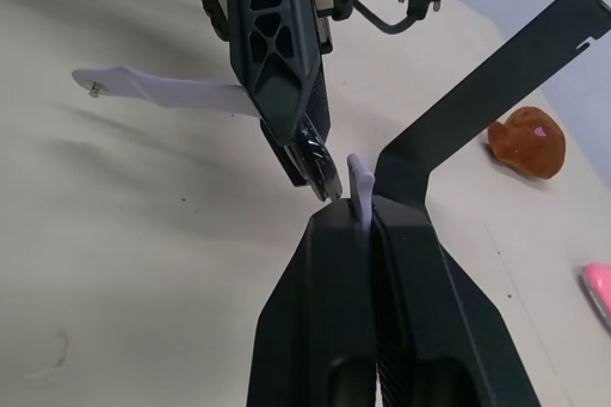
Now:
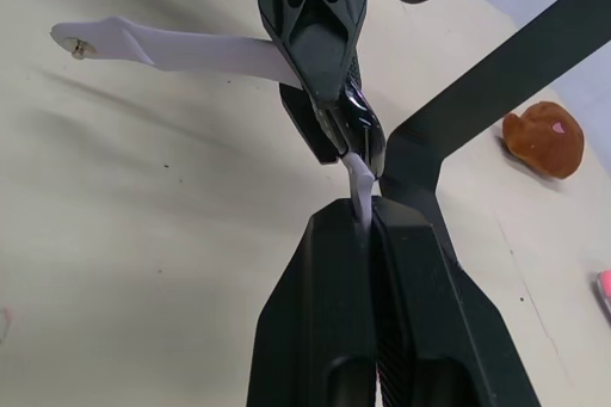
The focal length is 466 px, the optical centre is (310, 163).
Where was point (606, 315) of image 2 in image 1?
[592, 306]
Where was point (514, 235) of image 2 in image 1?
[502, 236]
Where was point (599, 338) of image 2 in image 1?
[585, 328]
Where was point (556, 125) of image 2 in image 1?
[538, 130]
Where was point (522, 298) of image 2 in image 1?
[509, 295]
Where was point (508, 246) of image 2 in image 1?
[496, 247]
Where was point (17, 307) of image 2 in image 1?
[70, 328]
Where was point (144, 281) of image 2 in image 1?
[172, 299]
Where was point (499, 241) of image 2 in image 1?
[487, 243]
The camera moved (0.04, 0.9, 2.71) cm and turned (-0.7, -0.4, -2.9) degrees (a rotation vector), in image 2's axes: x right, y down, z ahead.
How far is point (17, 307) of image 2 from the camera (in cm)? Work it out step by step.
In image 1: (70, 328)
Lens distortion: too large to triangulate
Estimated depth ≈ 13.3 cm
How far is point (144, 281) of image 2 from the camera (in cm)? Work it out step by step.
In image 1: (172, 299)
Lens distortion: small
Without the rotation = (172, 299) rotated by (0.7, 0.4, 2.9) degrees = (169, 286)
Disparity in x = 169 - 144 = 25 px
Pixels from centre = 169 - 310 = -141 px
Depth = (focal length · move right - pixels from centre · move ahead) / disparity = (466 · 0.04 - (-141) · 2.71) / 25 = (18.64 - (-382.11)) / 25 = 400.75 / 25 = 16.0 cm
